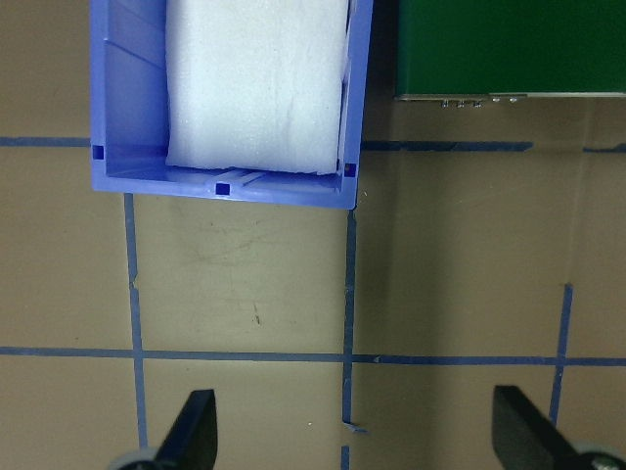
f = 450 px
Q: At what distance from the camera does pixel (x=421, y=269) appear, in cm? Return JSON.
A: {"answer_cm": 49.6}
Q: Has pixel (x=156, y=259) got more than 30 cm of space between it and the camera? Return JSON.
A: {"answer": true}
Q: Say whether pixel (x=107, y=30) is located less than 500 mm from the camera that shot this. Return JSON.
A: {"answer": true}
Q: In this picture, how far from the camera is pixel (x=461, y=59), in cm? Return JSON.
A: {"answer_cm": 38.5}
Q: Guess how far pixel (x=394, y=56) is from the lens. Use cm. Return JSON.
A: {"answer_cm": 45.3}
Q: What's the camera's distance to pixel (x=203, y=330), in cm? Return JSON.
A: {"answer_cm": 51.4}
